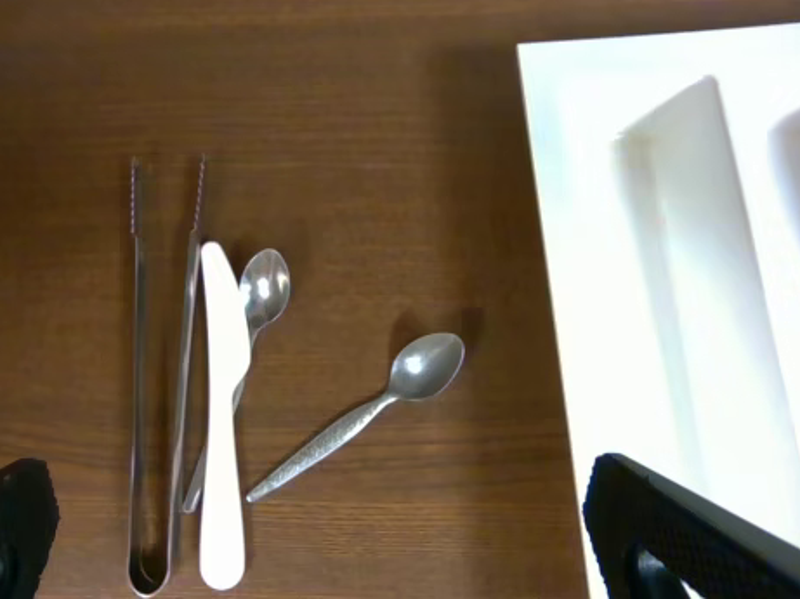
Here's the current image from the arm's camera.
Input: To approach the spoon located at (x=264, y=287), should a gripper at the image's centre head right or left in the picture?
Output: Left
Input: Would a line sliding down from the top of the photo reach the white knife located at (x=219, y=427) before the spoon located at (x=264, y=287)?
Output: No
